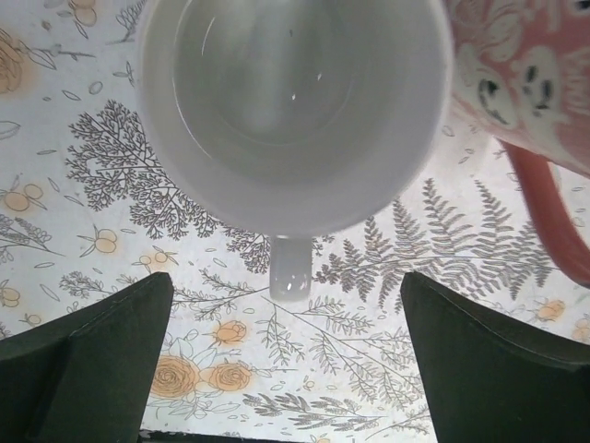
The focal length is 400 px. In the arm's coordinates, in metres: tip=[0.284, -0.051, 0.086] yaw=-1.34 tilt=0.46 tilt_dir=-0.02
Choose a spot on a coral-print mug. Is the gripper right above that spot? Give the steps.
Coral-print mug: at (568, 85)
Spot straight below the gripper: (289, 275)
Gap right in the image ≈ 0.064 m
Gap up in the image ≈ 0.071 m
Image right, in the arm's axes = (cos(yaw), sin(yaw)) = (cos(-1.34), sin(-1.34)) = (0.229, -0.973)
Image up, in the arm's axes = (-sin(yaw), cos(yaw)) = (0.973, 0.229)
Move = gap right · image right + gap up · image up = 0.064 · (0.229, -0.973) + 0.071 · (0.973, 0.229) = (0.084, -0.046) m
Target = tip + move = (0.284, -0.051) + (0.084, -0.046) = (0.368, -0.097) m
Distance to move = √(0.084² + (-0.046)²) = 0.096 m
Lined up (within 0.02 m)? 0.096 ≥ 0.02, so no
